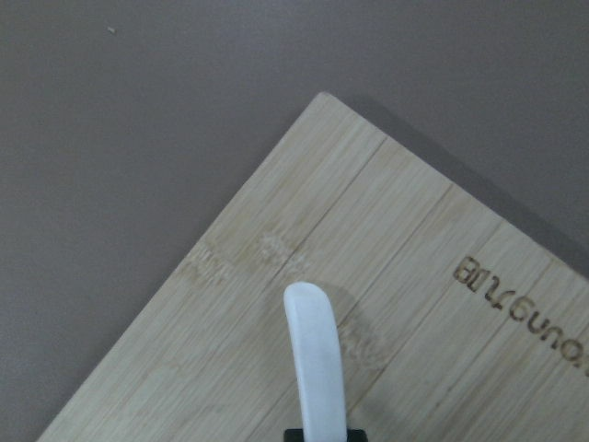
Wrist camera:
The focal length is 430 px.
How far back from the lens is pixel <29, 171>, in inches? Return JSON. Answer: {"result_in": 7.9}
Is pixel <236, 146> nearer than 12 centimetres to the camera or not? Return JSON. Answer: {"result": false}
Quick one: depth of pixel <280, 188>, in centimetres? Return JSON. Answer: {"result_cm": 17.1}
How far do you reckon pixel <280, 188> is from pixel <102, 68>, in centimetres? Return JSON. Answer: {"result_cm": 10.8}
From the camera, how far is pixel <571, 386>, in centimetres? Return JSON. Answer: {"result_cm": 14.9}
